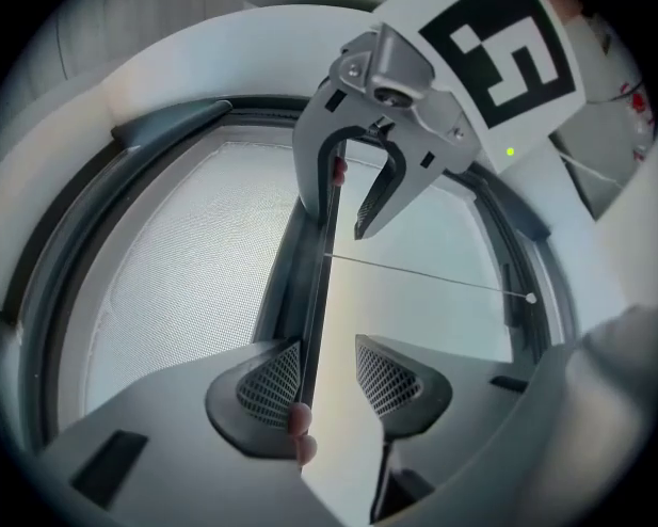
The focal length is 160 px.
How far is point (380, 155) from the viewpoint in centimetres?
35.1

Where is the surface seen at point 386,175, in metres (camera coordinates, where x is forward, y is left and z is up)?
(0.116, -0.046, 0.071)

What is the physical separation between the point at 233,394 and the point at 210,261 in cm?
19.8

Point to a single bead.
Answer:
(530, 299)

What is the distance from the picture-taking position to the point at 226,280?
0.595 feet

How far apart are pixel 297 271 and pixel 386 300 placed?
13.6cm

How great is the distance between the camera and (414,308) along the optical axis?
8.19 inches

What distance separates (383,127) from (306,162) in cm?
5.9

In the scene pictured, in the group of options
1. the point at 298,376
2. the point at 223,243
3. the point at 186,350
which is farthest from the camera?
the point at 223,243

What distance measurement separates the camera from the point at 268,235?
223 mm

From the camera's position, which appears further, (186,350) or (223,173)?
(223,173)

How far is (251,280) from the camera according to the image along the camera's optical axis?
7.40 inches

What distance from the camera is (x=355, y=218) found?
27.1 cm

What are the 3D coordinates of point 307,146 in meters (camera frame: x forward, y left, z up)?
(0.094, 0.014, 0.079)

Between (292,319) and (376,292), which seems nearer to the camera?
(292,319)

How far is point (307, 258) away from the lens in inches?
5.36

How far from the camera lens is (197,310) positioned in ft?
0.512

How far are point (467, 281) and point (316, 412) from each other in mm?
325
